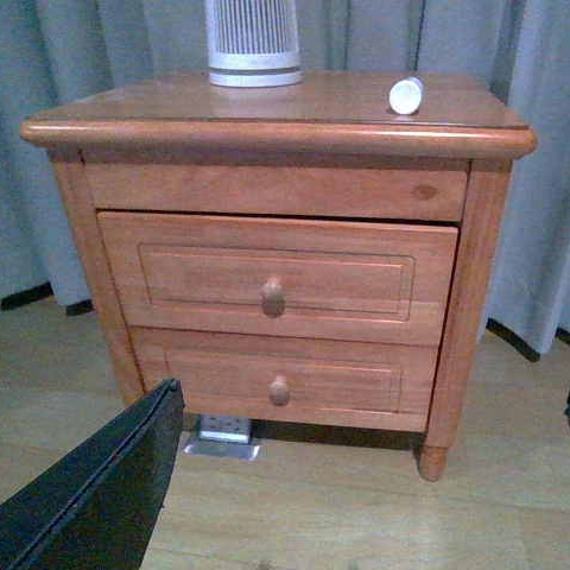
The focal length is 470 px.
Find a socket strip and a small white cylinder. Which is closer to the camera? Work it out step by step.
Socket strip: pixel (223, 425), depth ≈ 71.5 cm
Small white cylinder: pixel (406, 96), depth ≈ 43.4 cm
Comparison: 43.4 < 71.5
Answer: small white cylinder
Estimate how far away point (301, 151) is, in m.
0.434
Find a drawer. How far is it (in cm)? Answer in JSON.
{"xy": [273, 279], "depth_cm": 50.9}
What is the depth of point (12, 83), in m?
0.785
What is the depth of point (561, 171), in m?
0.759
